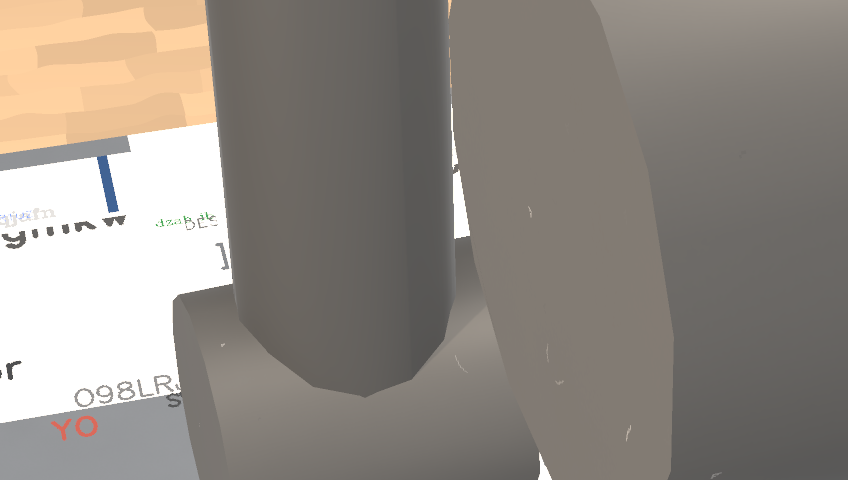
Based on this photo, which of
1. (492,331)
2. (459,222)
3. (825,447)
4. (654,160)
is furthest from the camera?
(459,222)

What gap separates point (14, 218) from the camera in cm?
107.2

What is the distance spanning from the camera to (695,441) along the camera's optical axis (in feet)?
1.00

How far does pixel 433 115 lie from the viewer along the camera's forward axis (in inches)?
27.98

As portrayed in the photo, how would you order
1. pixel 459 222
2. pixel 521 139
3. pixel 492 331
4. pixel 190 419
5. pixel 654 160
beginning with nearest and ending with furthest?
pixel 654 160 → pixel 521 139 → pixel 492 331 → pixel 190 419 → pixel 459 222

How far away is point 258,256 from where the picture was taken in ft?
2.40

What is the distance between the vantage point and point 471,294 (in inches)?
30.48

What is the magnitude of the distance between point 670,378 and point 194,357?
49.0 cm

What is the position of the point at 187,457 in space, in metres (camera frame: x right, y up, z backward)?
(-0.103, -0.095, -0.972)

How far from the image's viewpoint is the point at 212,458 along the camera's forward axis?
781 mm

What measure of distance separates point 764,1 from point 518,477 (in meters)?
0.49

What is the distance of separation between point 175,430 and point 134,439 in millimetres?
18

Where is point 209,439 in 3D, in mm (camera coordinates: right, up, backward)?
(-75, -70, -779)

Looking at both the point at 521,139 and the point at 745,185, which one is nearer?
the point at 745,185

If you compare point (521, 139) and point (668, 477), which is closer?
point (668, 477)

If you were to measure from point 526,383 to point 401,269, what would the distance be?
0.36 metres

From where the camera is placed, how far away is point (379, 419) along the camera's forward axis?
755 millimetres

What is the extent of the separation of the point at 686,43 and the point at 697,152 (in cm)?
1.6

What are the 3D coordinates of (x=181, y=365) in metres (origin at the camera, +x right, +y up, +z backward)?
(-0.089, -0.046, -0.819)

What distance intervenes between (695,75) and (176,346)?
545 millimetres

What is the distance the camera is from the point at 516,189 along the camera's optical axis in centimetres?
35.4

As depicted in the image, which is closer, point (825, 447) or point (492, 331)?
point (825, 447)

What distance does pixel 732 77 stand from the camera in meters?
0.30
